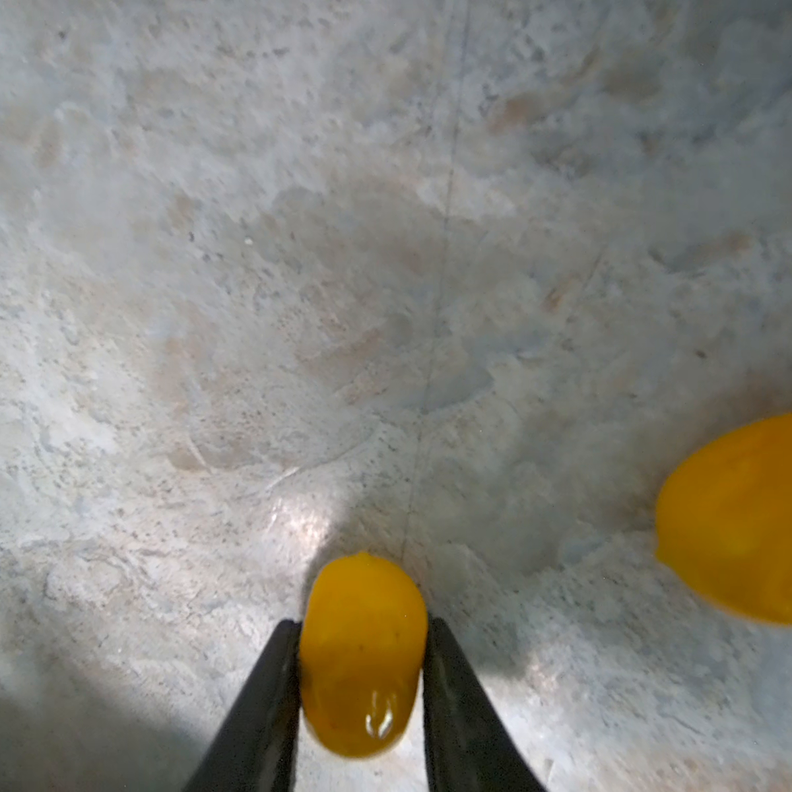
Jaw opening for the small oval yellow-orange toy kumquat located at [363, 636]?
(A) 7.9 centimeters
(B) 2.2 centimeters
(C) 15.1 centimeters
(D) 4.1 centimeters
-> (B)
